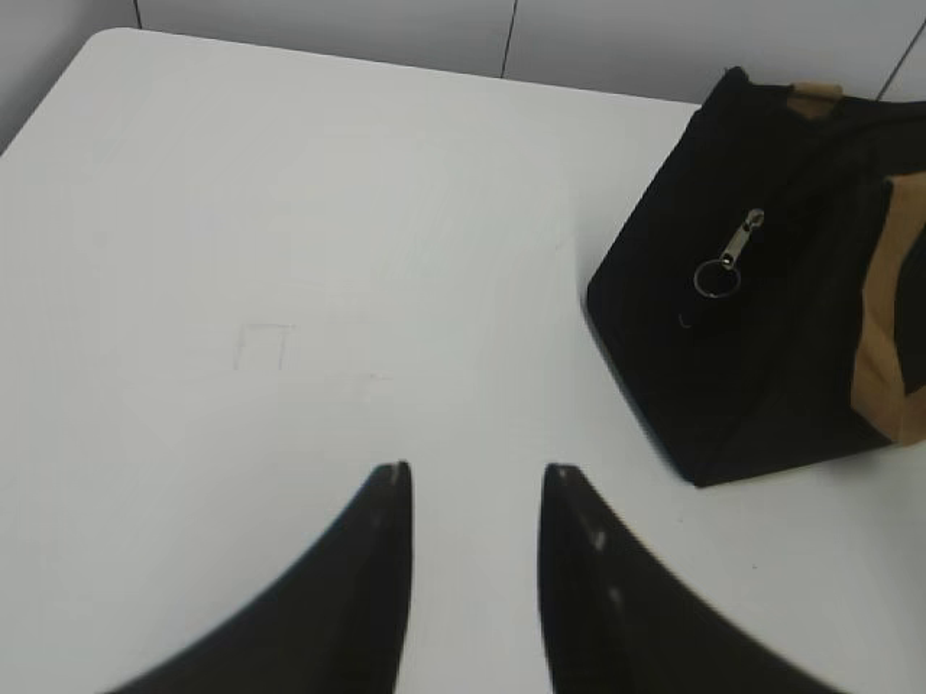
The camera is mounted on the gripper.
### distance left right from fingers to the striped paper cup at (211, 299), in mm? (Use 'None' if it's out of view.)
None

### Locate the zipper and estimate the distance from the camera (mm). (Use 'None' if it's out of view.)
(727, 260), 347 mm

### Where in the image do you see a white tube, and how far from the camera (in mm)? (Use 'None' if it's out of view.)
None

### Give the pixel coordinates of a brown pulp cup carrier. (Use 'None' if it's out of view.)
None

